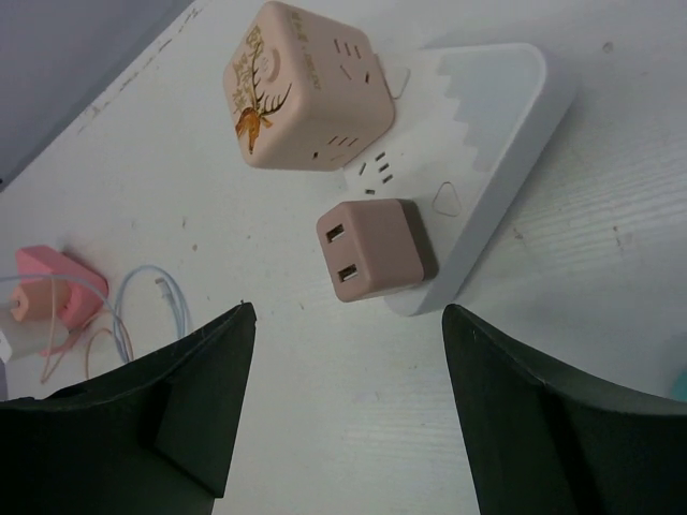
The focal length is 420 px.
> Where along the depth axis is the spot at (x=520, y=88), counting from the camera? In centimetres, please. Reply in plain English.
That's 16.6 centimetres.
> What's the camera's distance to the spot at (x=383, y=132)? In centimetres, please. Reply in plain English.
About 20.7 centimetres.
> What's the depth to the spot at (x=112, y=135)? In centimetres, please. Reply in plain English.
44.8 centimetres or so.
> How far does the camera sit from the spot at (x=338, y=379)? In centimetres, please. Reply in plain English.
It's 27.9 centimetres away.
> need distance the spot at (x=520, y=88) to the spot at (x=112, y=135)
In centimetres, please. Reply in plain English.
Straight line: 43.4 centimetres.
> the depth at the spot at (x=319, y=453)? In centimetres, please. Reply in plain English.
Roughly 29.1 centimetres from the viewpoint.
